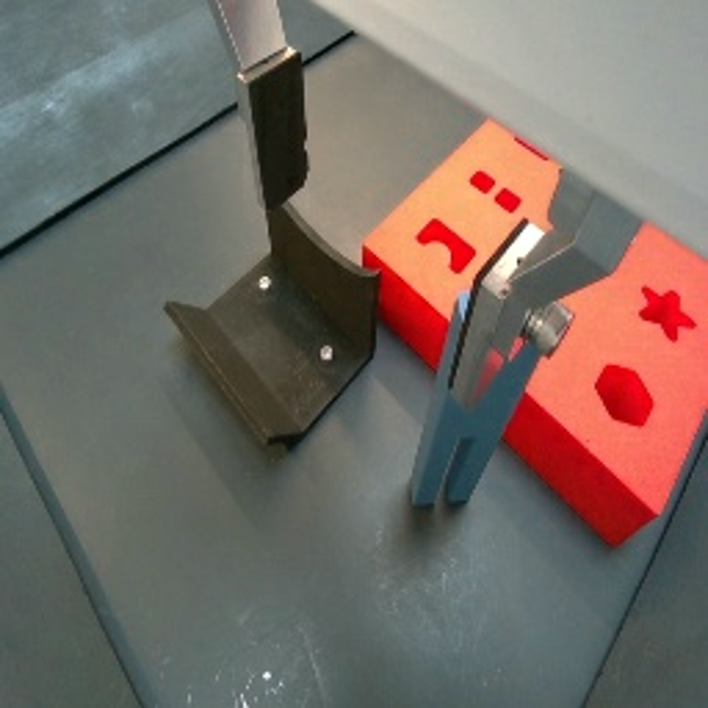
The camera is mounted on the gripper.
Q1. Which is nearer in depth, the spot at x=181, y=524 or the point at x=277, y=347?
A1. spot at x=181, y=524

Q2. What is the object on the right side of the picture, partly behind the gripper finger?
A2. A red block with shaped holes

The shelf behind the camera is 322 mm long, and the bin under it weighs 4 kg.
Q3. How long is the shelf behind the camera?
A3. The shelf behind the camera is 322 mm long.

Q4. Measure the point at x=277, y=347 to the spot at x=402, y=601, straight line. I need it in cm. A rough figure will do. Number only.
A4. 17

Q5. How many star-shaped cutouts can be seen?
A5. One

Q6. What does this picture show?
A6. A robot gripper's view of a dark grey surface with a black angled bracket and a red block that has shaped cutouts.

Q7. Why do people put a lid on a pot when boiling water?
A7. A lid traps heat, so the water boils faster.

